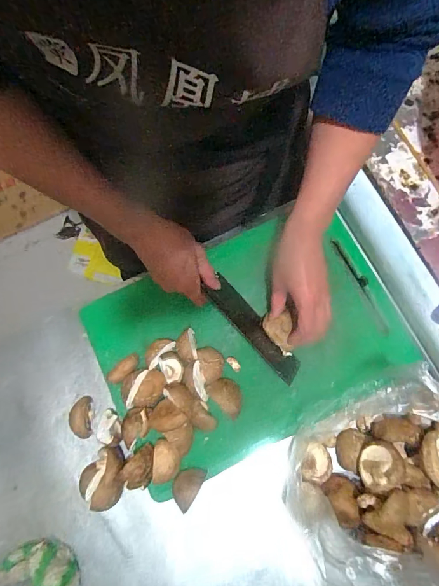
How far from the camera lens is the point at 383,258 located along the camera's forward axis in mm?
586

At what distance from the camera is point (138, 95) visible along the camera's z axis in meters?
0.294

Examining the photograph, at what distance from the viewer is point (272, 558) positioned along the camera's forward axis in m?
0.545

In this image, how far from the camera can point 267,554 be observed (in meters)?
0.549

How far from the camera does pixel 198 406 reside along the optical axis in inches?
21.68

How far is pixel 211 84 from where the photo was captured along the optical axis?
0.916 feet

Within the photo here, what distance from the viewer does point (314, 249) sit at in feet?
1.598

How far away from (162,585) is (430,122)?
817mm

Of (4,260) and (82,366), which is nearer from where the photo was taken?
(82,366)

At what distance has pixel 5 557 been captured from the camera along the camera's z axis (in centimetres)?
53.7

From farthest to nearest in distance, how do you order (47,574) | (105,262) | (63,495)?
(105,262), (63,495), (47,574)

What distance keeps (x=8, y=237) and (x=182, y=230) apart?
1.367 meters

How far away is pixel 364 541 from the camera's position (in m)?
0.483

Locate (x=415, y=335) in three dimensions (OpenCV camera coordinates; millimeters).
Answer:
(304, 66, 571)

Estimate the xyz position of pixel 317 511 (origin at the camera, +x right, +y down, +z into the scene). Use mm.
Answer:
(135, 302, 510)

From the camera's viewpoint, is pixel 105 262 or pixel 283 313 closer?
pixel 283 313

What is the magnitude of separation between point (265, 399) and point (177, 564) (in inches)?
10.62

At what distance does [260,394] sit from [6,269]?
138.7 centimetres

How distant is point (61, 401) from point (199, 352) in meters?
0.239

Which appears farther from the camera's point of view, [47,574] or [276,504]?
[276,504]

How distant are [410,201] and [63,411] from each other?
2.091ft

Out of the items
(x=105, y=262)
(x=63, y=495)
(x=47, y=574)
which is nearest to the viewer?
(x=47, y=574)

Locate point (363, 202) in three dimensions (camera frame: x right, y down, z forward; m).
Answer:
(0.229, -0.144, 0.589)
